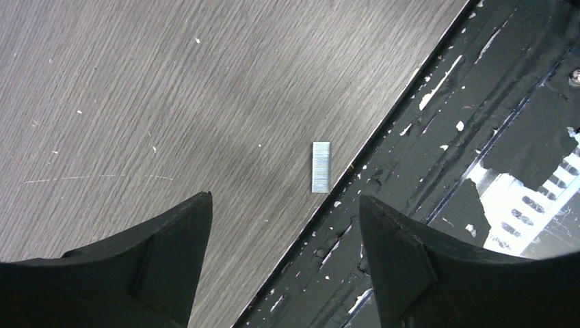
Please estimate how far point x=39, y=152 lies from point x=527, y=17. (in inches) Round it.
Straight-line distance, point x=39, y=152 to point x=527, y=17: 13 inches.

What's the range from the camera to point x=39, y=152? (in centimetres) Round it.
Point x=39, y=152 has a depth from the camera of 20 centimetres.

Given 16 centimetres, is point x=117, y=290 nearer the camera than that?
yes

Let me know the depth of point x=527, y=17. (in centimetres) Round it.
Point x=527, y=17 appears at a camera distance of 18 centimetres.

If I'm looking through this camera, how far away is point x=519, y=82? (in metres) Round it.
In camera coordinates, point x=519, y=82 has a depth of 0.19 metres.

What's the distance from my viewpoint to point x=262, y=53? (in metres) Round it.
The camera is separated from point x=262, y=53 by 0.19 metres.

